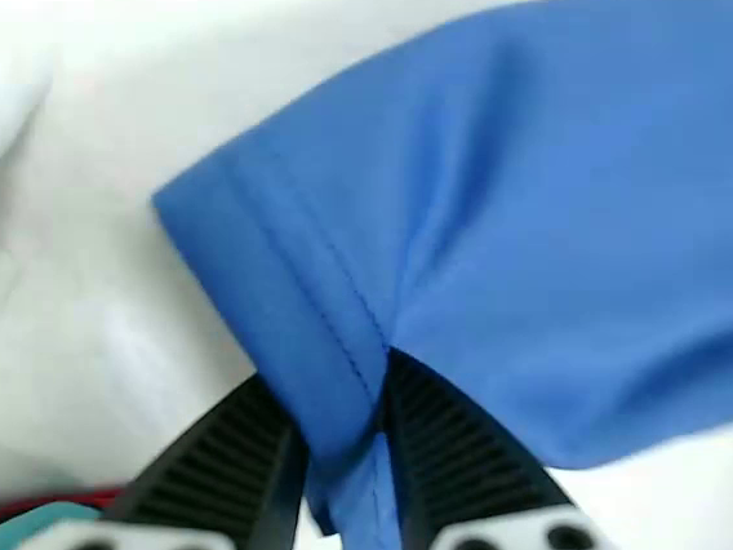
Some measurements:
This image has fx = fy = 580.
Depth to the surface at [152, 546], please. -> 7.3 centimeters
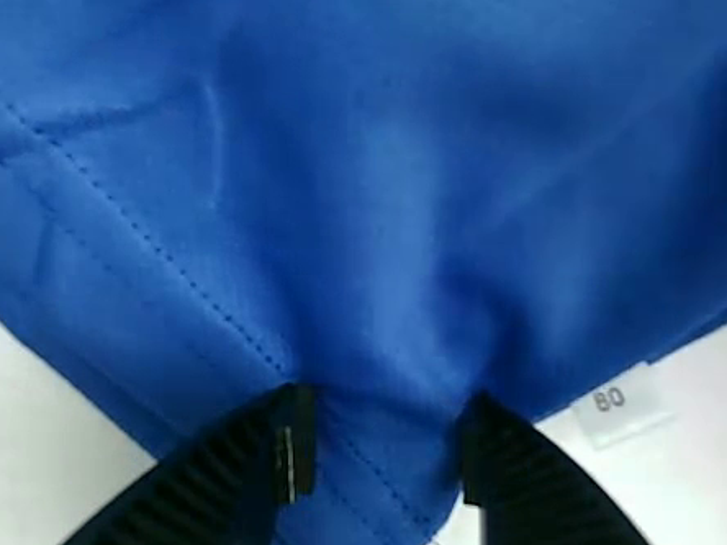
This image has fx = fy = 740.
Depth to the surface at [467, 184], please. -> 12.0 centimeters
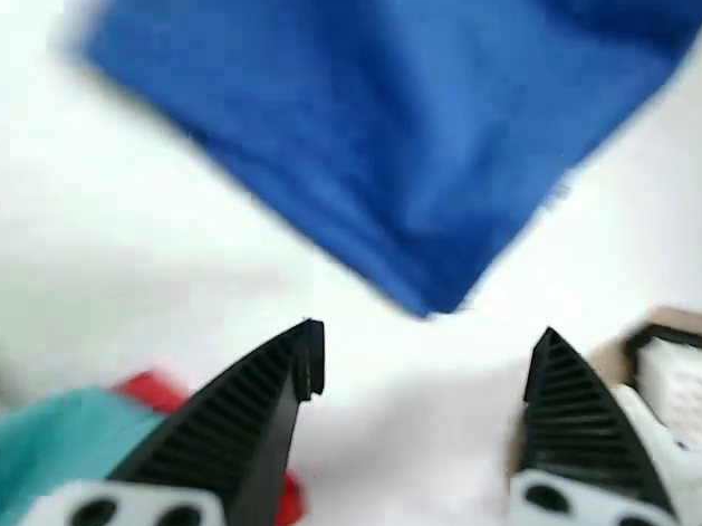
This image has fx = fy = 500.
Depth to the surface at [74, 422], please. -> 18.3 centimeters
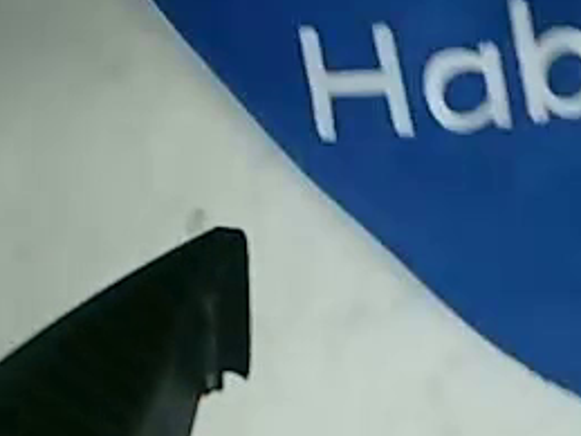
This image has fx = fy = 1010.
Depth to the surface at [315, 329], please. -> 20.2 centimeters
